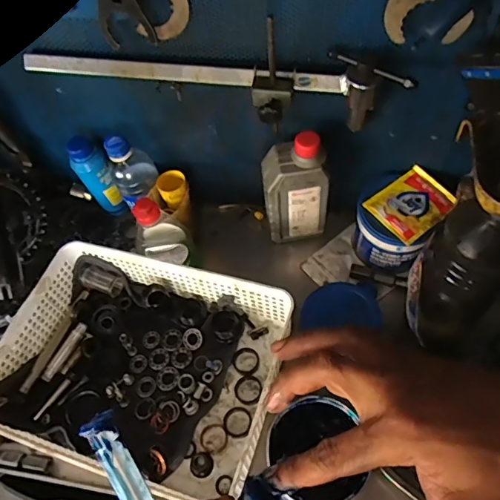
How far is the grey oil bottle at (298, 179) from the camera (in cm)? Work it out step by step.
Edges: (298, 133), (310, 236)
True size ≈ 13.9 cm
Size in the image = √((310 − 298)² + (236 − 133)²) = 104 px
Focal length ≈ 460 px
Distance from the camera = focal length × true size / size in the image = 460 × 13.9 / 104 = 61.5 cm
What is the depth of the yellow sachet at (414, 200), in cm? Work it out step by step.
Edges: (433, 177), (386, 228)
True size ≈ 8.8 cm
Size in the image = √((433 − 386)² + (228 − 177)²) = 69 px
Distance from the camera = focal length × true size / size in the image = 460 × 8.8 / 69 = 58.7 cm
